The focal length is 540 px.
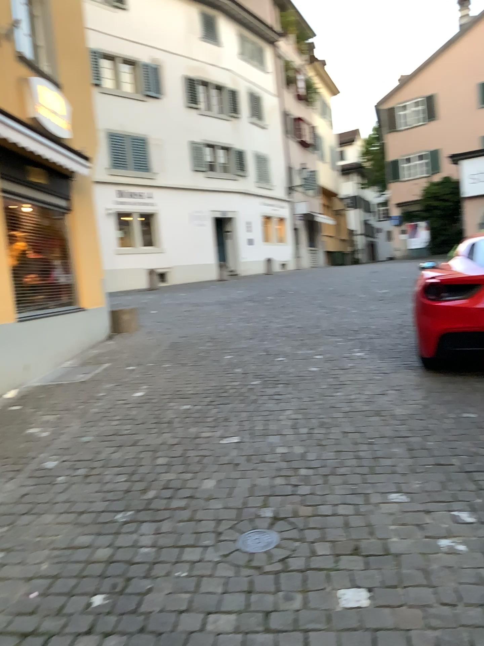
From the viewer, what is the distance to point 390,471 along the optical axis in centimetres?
300

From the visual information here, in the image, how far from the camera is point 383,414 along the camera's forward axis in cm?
394

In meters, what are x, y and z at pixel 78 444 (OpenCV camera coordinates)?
(-1.18, 0.93, 3.90)

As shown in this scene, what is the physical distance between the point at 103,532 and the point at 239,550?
722 millimetres

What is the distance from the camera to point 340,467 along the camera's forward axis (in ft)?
10.3

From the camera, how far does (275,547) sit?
93.1 inches

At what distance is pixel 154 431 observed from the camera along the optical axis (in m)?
4.02

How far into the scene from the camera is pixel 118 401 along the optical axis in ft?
16.0

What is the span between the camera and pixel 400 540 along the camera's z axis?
91.7 inches

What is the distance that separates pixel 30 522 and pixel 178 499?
78 centimetres

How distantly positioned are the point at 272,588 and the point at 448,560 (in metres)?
0.72

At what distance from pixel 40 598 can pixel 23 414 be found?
2.83m

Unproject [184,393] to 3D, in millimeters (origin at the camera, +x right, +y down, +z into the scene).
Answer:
(-522, 713, 4949)

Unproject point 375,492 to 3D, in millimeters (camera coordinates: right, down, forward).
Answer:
(695, 908, 2779)

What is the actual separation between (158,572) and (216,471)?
99 centimetres

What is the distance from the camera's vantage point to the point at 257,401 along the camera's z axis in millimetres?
4539

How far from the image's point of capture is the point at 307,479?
301 centimetres
